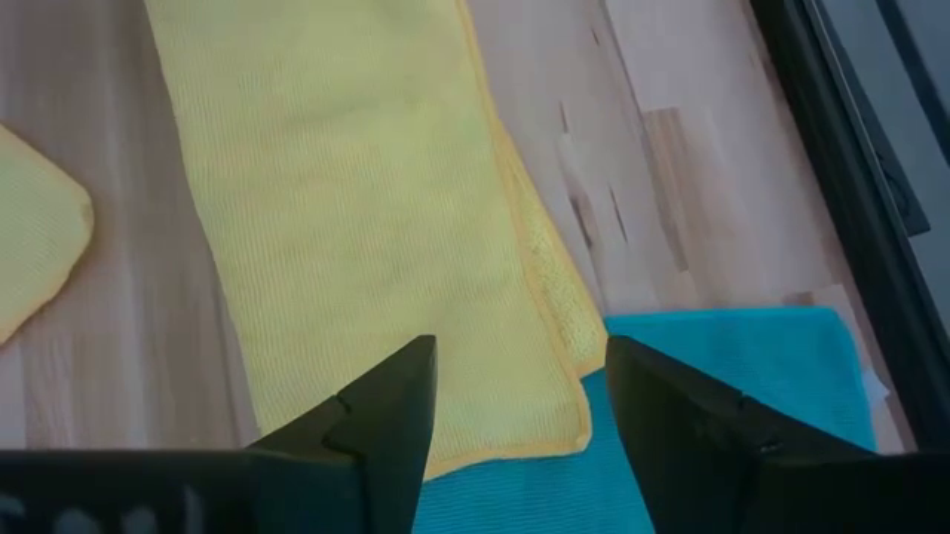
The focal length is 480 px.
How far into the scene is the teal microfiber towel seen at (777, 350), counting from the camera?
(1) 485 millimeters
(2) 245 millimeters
2
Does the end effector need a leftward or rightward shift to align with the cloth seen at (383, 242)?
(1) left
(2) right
1
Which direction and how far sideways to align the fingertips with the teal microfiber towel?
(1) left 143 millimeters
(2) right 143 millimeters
2
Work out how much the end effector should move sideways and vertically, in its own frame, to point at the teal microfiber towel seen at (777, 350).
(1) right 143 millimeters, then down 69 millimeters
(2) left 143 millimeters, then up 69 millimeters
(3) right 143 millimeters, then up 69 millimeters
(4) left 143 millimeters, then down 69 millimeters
1
